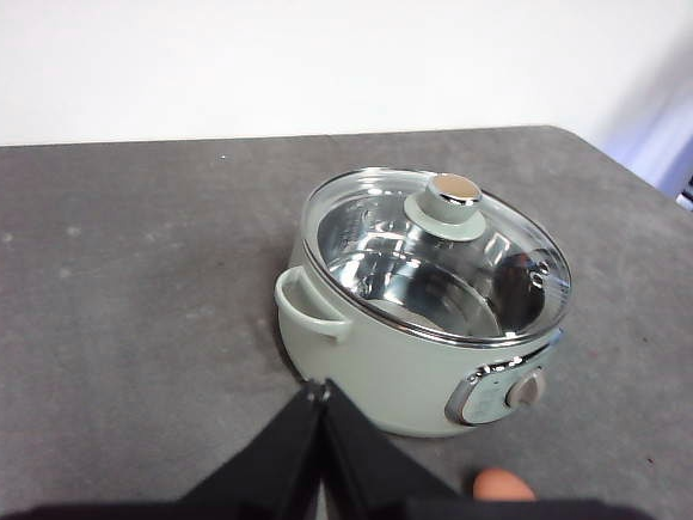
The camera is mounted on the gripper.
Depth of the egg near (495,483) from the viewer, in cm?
42.1
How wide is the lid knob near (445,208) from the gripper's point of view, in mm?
58
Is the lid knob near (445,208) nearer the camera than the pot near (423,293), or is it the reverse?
lid knob
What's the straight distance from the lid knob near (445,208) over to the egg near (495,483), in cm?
21.7
